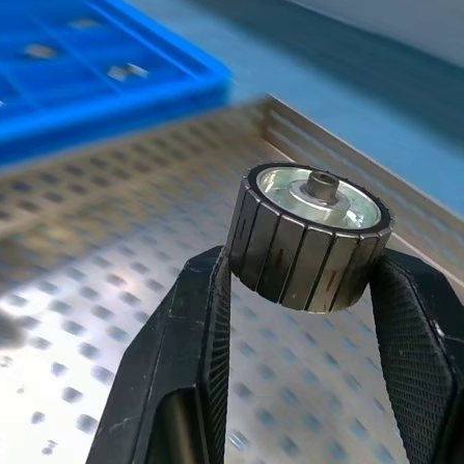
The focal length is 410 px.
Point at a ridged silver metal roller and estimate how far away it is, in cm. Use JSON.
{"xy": [310, 233], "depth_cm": 8.1}
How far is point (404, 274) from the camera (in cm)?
7.9
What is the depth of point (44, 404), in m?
0.171
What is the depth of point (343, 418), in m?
0.184
